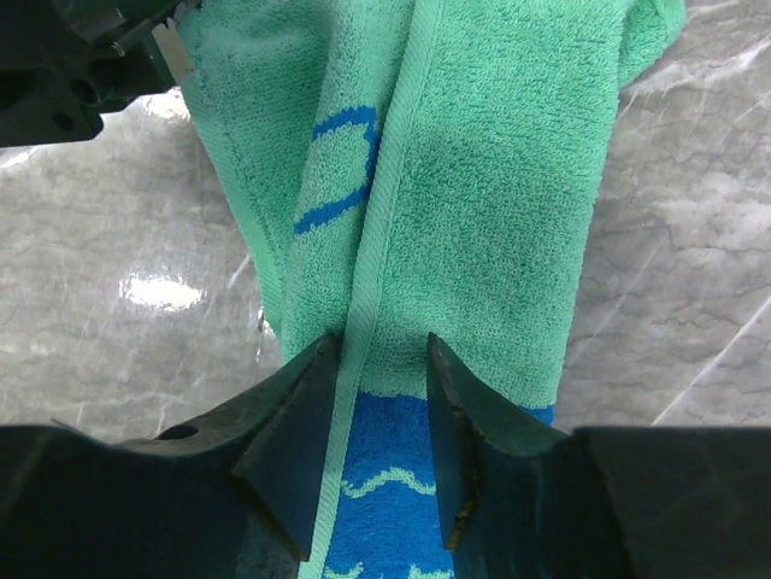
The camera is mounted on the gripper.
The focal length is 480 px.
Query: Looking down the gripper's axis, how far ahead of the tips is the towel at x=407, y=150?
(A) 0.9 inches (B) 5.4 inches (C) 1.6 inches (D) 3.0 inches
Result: (C) 1.6 inches
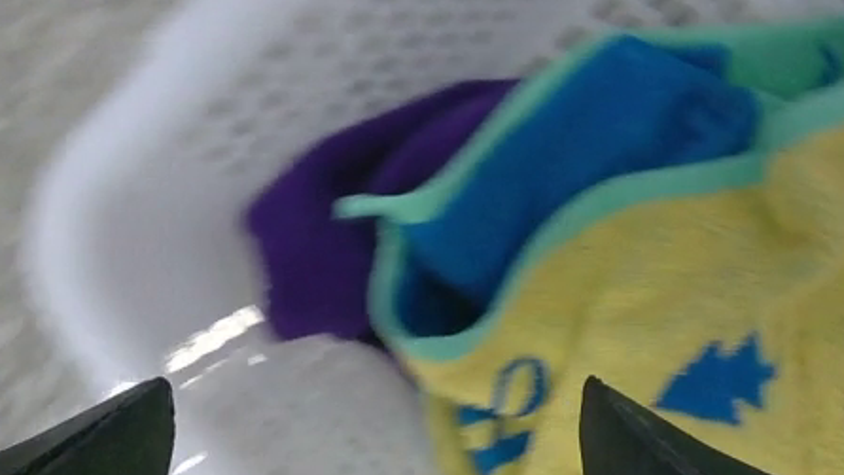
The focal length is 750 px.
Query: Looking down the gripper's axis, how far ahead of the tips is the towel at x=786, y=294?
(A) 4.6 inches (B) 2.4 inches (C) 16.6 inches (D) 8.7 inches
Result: (B) 2.4 inches
